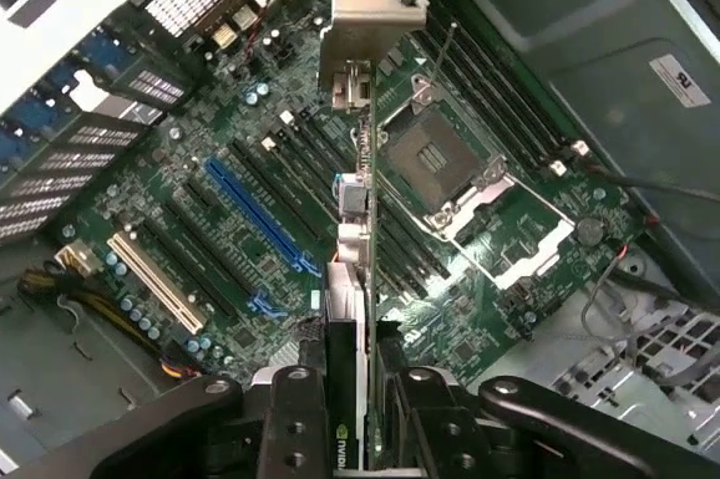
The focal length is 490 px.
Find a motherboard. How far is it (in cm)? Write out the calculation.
Position in the image: (209, 227)
Endpoints: (194, 35), (490, 365)
Size in pixels = sqrt((490 - 194)**2 + (365 - 35)**2) = 443 px
Actual size ~ 30.2 cm
Depth = focal length * actual size / size in pixels = 490 * 30.2 / 443 = 33.4 cm
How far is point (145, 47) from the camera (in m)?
0.225
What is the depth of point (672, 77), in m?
0.237
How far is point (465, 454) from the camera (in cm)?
7.6
